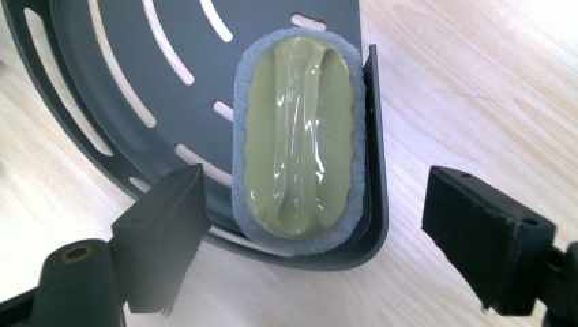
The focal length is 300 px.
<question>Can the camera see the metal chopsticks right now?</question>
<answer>No.</answer>
<question>Does this frame include the dark grey slotted corner tray?</question>
<answer>Yes.</answer>
